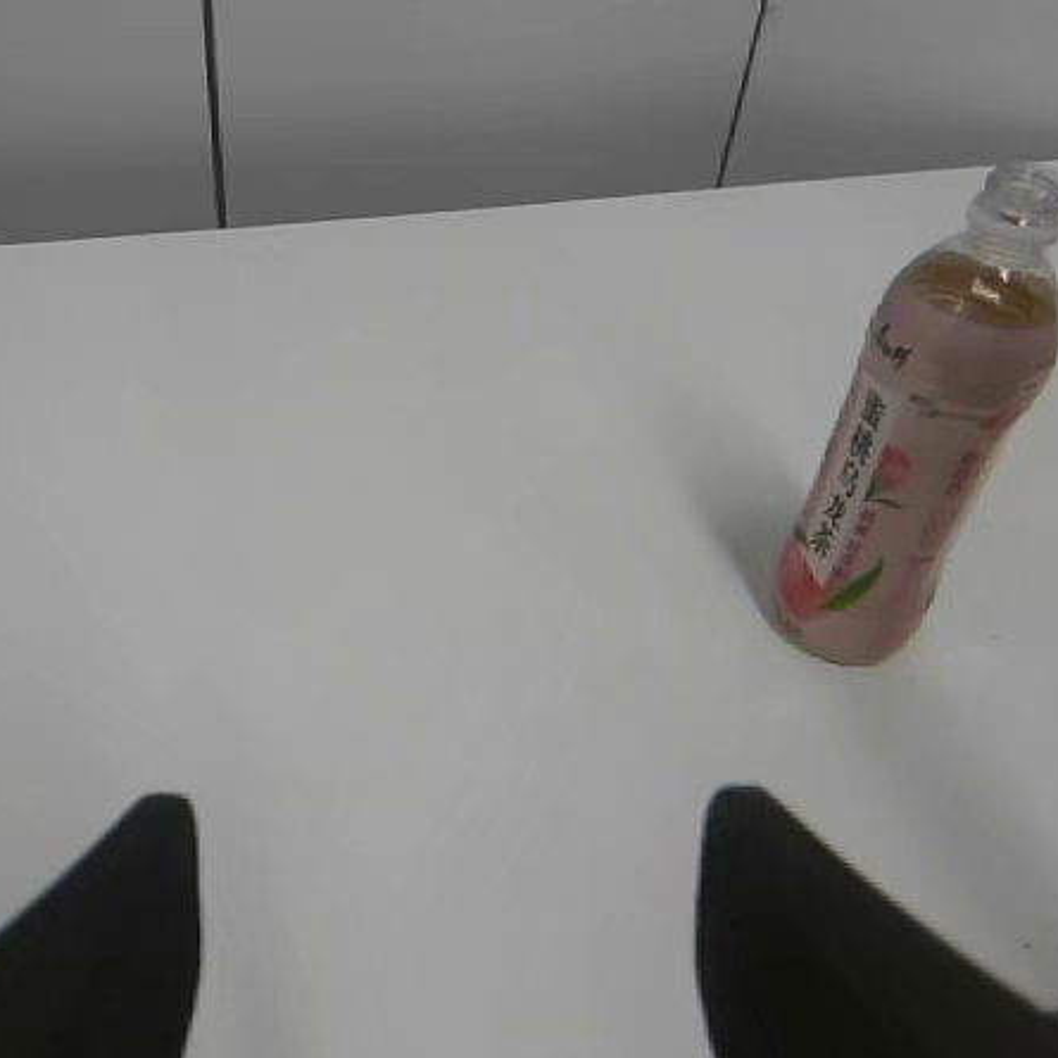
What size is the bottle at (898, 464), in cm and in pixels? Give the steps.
Physical span ≈ 20.8 cm
Edge pixels: (803, 650), (1052, 169)
Span in the image = √((1052 - 803)² + (650 - 169)²) = 542 px
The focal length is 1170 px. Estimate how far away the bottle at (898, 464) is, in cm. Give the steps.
Depth = focal length × physical span / span in the image = 1170 × 20.8 / 542 = 44.9 cm
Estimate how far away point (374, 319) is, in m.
0.664
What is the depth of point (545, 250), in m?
0.735
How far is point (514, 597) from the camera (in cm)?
51.2
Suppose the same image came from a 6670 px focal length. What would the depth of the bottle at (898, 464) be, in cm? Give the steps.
Depth = focal length × physical span / span in the image = 6670 × 20.8 / 542 = 256.0 cm
